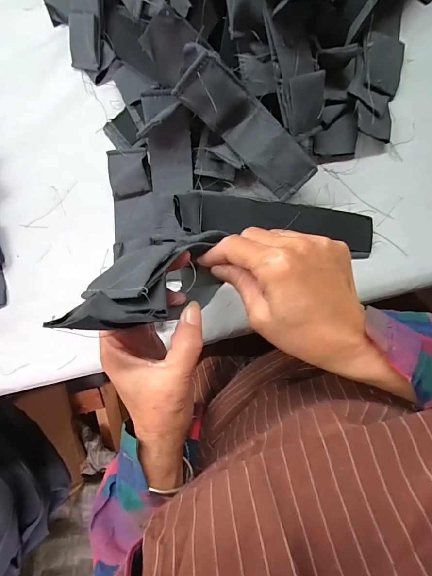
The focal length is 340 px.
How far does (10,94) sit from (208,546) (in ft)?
1.687

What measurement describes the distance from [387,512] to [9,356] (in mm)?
414

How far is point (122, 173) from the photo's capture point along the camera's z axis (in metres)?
0.373

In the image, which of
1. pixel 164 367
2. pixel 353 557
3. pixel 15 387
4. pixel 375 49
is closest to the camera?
pixel 353 557

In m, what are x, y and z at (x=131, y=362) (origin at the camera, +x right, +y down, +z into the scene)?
(-0.056, 0.049, 0.227)

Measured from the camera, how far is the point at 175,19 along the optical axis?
28.2cm

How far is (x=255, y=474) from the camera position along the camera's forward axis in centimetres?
18.6

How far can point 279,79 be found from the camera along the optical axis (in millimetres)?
297

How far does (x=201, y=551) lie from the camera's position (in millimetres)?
167

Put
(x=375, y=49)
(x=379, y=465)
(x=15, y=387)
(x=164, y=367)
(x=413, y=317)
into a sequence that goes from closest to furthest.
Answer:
1. (x=379, y=465)
2. (x=164, y=367)
3. (x=413, y=317)
4. (x=375, y=49)
5. (x=15, y=387)

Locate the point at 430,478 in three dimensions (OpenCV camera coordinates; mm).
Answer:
(108, 96, 172)

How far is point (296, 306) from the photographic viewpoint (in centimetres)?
21.3

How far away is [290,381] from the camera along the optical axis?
1.108 feet

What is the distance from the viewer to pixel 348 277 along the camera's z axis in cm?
23.9

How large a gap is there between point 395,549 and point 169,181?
34.1cm

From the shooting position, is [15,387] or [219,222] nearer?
[219,222]

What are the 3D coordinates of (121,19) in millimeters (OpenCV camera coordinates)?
(-105, -298, 378)

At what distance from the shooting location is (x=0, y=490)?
2.249 ft

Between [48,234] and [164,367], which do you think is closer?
[164,367]

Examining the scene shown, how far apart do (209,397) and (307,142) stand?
12.23 inches

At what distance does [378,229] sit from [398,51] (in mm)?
181

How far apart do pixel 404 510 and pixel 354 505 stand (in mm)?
23

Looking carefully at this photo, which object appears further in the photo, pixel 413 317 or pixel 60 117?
pixel 60 117
